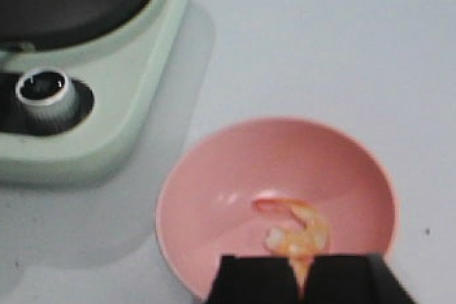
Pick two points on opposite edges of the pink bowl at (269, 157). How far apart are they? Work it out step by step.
Actual size ≈ 13.4 cm
Edge pixels: (156, 226), (384, 170)
Size in the image = √((384 - 156)² + (226 - 170)²) = 235 px
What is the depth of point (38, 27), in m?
0.447
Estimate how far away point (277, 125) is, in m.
0.399
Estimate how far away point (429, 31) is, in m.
0.540
